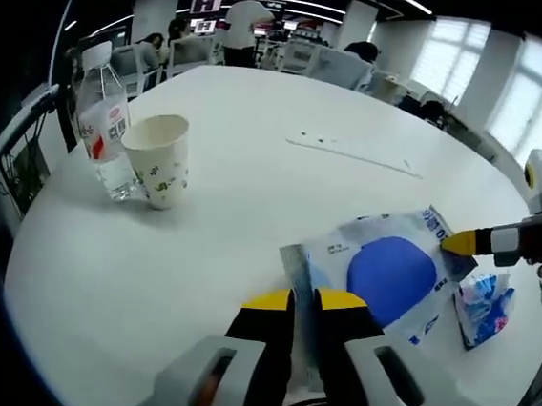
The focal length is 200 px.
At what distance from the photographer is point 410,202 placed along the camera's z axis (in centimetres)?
26.5

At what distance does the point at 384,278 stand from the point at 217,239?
0.508 feet

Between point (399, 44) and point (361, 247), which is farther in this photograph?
point (399, 44)

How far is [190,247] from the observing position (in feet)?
0.579

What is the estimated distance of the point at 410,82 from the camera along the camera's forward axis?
2.829 meters

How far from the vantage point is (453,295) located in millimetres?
155

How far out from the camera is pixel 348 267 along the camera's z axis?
0.503 ft

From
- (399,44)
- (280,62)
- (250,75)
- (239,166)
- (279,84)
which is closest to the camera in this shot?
(239,166)

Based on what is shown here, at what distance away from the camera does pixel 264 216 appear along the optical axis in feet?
0.696

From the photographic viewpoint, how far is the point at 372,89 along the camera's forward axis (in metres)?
1.538

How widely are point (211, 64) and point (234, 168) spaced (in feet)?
6.555

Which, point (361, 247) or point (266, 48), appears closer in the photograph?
point (361, 247)

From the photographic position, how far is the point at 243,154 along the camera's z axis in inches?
11.10

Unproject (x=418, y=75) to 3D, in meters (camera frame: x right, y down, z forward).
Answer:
(2.764, -2.544, 2.567)

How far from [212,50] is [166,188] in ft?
6.717

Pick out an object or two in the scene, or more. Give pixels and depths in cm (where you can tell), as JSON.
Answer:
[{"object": "water bottle", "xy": [106, 126]}, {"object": "patterned paper cup", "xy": [160, 159], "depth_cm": 15.3}, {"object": "small blue-and-white packet", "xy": [483, 307]}, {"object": "white table", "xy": [259, 111], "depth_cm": 39.3}]

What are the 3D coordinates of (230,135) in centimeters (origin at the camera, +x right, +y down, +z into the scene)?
(-6.8, -10.8, 31.3)

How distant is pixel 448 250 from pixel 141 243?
32.0 cm
